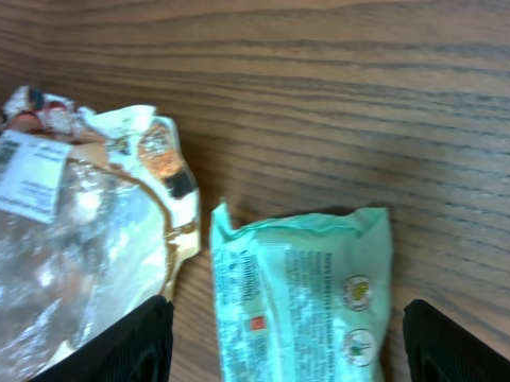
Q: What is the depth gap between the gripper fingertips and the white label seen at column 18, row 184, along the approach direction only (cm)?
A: 8.0 cm
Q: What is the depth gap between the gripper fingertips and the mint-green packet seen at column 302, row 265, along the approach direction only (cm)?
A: 2.9 cm
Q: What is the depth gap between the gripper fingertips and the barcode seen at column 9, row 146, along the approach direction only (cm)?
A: 9.5 cm
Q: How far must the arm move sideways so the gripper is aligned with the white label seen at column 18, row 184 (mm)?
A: 137 mm left
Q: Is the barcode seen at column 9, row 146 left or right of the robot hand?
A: Left
